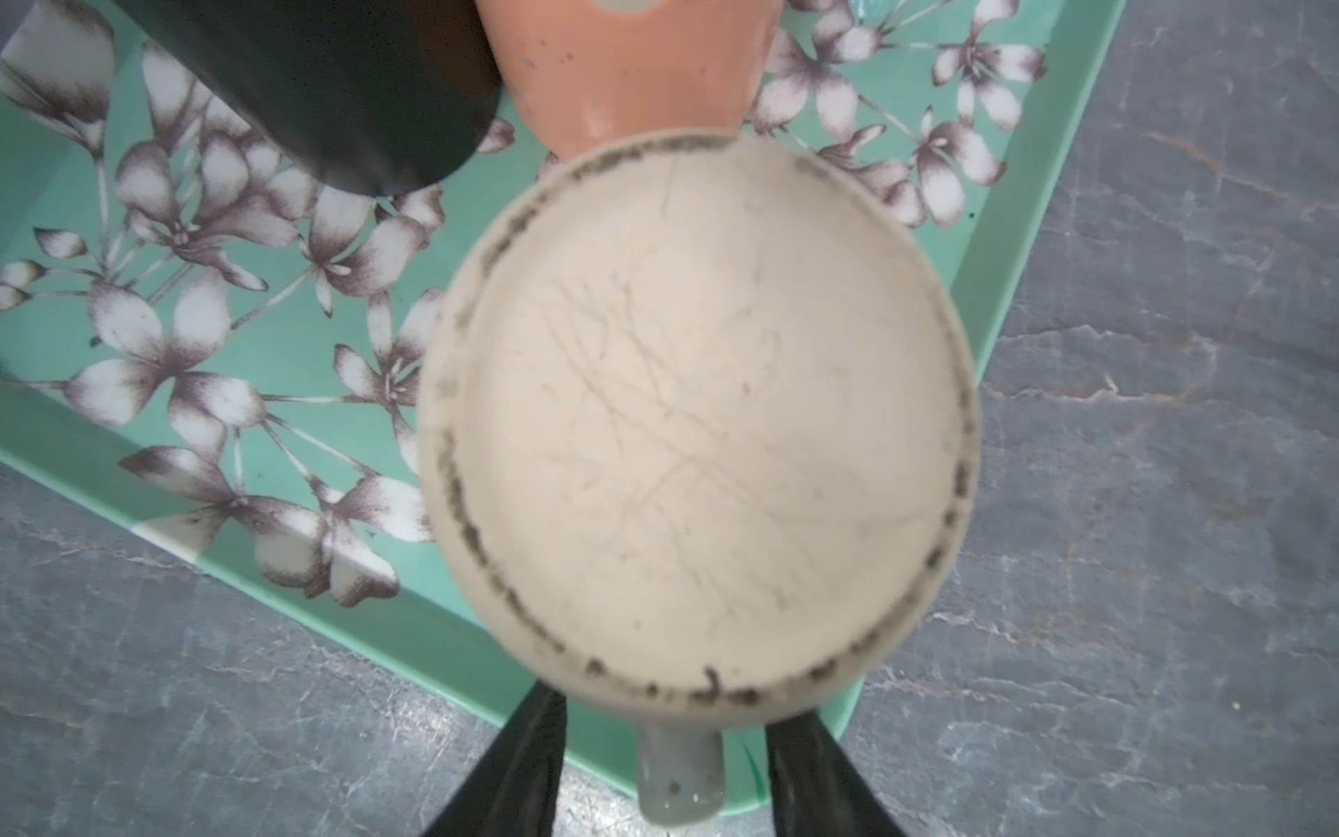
the speckled cream-and-grey ceramic mug located at (696, 420) - width	0.070 meters
viewer distance to the black mug located at (326, 88)	0.115 meters
the mint-green flower-patterned tray distance to camera	0.147 meters
the orange-and-cream mug located at (623, 65) depth estimate	0.113 meters
